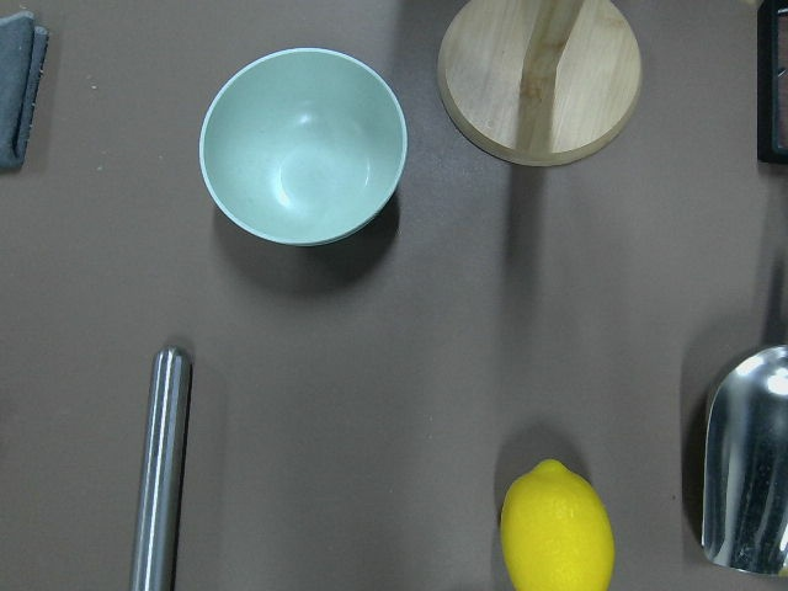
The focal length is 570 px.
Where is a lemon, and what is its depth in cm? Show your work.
Pixel: (557, 534)
Opposite edges: (501, 525), (610, 525)
Size in pixels = 610 - 501 = 109 px
True size ~ 6.1 cm
Distance = focal length * true size / size in pixels = 570 * 6.1 / 109 = 31.9 cm
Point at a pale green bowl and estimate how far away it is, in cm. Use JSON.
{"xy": [304, 134], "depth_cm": 42.0}
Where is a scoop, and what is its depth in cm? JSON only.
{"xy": [745, 473], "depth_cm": 36.3}
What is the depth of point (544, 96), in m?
0.414
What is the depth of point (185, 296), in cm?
40.9
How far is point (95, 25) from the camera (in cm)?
45.1
